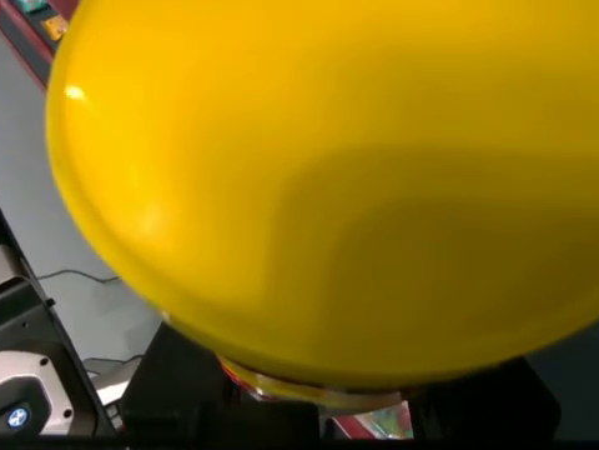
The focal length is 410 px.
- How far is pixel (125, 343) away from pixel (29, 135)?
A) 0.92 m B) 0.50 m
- A
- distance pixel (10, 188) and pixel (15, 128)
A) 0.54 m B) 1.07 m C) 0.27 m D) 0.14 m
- C
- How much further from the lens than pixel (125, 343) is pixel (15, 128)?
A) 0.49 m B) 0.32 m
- B
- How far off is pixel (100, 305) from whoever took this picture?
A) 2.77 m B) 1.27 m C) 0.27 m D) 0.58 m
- B
